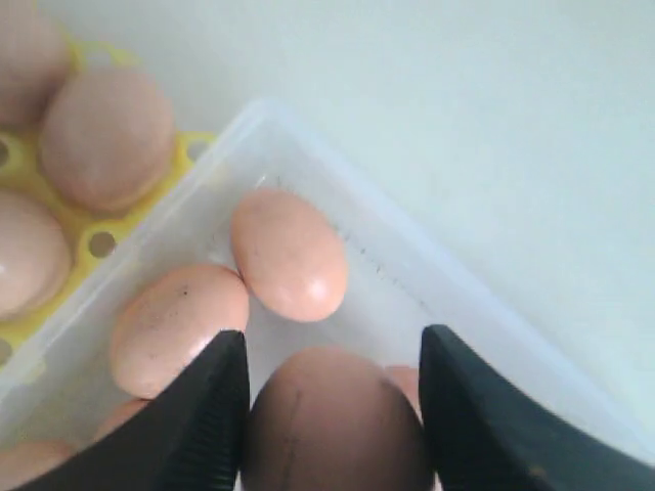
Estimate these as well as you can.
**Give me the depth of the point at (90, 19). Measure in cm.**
I'd say 22.7 centimeters.

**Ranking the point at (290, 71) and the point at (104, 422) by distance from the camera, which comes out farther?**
It's the point at (290, 71).

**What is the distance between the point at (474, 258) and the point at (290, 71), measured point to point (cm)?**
Close to 12.3 centimeters.

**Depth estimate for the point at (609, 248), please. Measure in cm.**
The depth is 24.6 centimeters.

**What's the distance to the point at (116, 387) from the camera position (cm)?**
I'd say 21.5 centimeters.

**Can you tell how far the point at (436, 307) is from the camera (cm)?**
It's roughly 23.2 centimeters from the lens.

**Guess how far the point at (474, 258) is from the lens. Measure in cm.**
23.7 centimeters.

